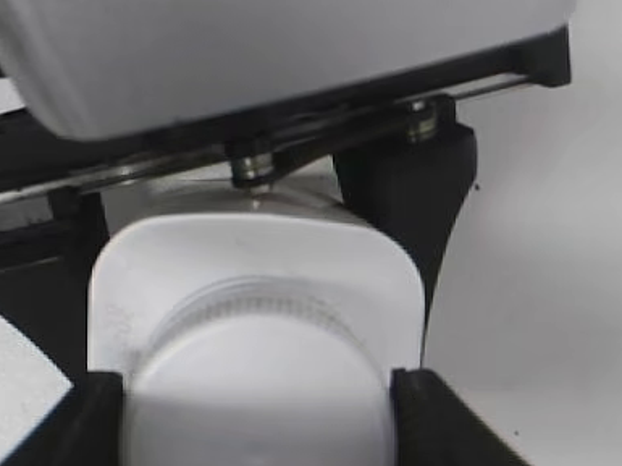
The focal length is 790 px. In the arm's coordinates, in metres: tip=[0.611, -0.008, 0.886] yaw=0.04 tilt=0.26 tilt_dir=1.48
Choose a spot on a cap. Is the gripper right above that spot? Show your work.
Cap: pixel (254, 457)
Going straight down, the gripper lands at: (259, 432)
Error right in the image ≈ -0.001 m
Error up in the image ≈ 0.003 m
Image right, in the arm's axes = (cos(yaw), sin(yaw)) = (cos(0.04), sin(0.04)) = (0.999, 0.040)
Image up, in the arm's axes = (-sin(yaw), cos(yaw)) = (-0.040, 0.999)
Move = error right × image right + error up × image up = -0.001 × (0.999, 0.040) + 0.003 × (-0.040, 0.999) = (-0.001, 0.003) m
New position = tip + move = (0.611, -0.008) + (-0.001, 0.003) = (0.610, -0.005) m
Length of the move = √((-0.001)² + 0.003²) = 0.003 m
Lined up (within 0.02 m)? 0.003 < 0.02, so yes
